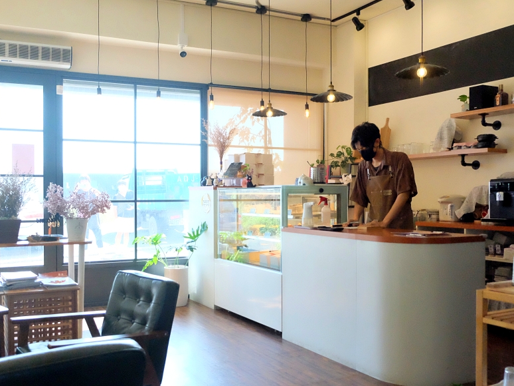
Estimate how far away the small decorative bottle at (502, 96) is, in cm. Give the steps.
Opposite edges: (501, 84), (501, 105)
Actual size ≈ 18.5 cm
Size in pixels = 105 - 84 = 21 px
Focal length ≈ 510 px
Depth = focal length × actual size / size in pixels = 510 × 18.5 / 21 = 449.3 cm
